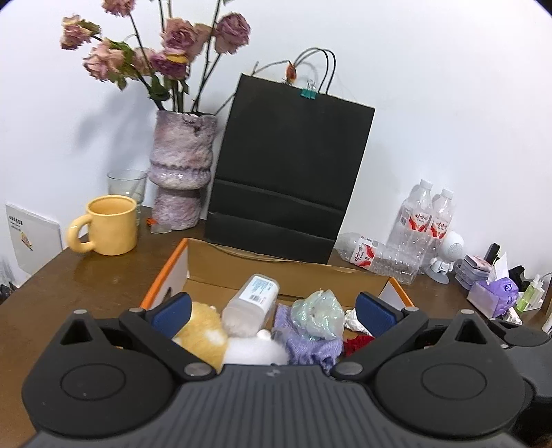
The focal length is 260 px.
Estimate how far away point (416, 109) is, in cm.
48.5
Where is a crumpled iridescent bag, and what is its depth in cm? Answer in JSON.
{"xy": [319, 314], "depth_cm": 30.1}
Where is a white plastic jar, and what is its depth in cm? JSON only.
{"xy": [255, 296], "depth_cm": 28.1}
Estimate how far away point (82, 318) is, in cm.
7.3
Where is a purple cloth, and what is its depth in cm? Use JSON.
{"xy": [311, 345], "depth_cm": 28.4}
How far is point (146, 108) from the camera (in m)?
0.52
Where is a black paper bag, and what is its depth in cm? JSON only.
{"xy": [286, 172], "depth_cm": 45.5}
